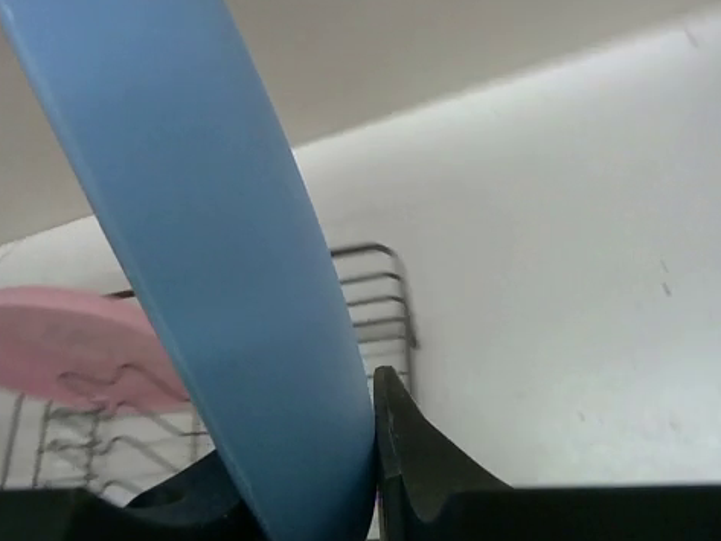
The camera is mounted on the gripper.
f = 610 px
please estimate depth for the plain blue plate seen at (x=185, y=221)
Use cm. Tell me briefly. The z-distance from the camera to the plain blue plate seen at (x=185, y=221) is 7.5 cm.
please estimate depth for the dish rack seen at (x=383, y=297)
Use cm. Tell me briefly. The z-distance from the camera to the dish rack seen at (x=383, y=297) is 50.4 cm.
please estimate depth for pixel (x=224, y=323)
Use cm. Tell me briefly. The z-distance from the camera to pixel (x=224, y=323) is 7.7 cm.
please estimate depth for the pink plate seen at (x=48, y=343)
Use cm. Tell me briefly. The z-distance from the camera to the pink plate seen at (x=48, y=343) is 44.5 cm.
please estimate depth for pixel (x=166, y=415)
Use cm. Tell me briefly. The z-distance from the camera to pixel (x=166, y=415) is 53.8 cm.
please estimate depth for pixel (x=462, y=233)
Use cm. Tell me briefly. The z-distance from the camera to pixel (x=462, y=233) is 50.5 cm.
